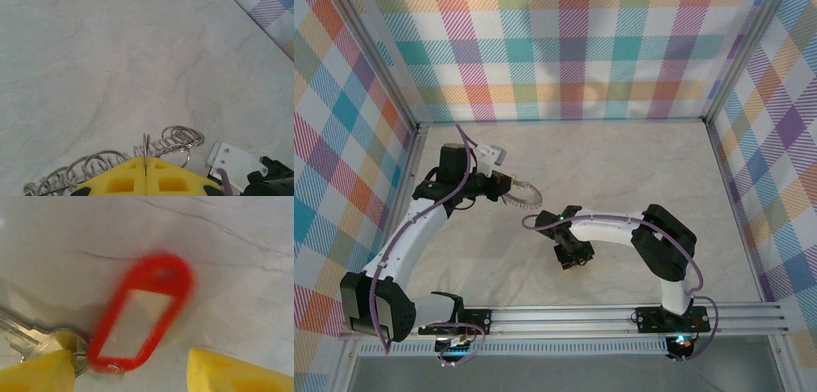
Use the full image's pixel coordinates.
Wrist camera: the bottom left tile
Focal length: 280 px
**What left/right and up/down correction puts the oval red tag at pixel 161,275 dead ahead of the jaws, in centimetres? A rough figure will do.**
right 1 and up 3

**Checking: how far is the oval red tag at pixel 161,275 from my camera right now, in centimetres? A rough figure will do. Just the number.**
8

